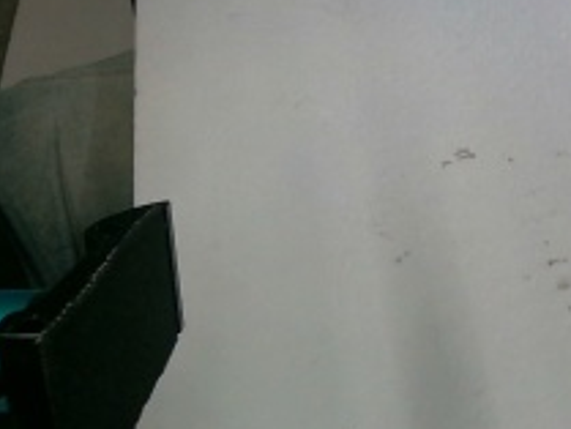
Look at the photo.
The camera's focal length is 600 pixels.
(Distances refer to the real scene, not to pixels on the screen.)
A straight line from point (430, 375) to point (397, 247) would be 57 mm long.
The distance between the lens and point (170, 1) is 373 mm.
In this image, the depth of point (397, 247) is roughly 261 mm.
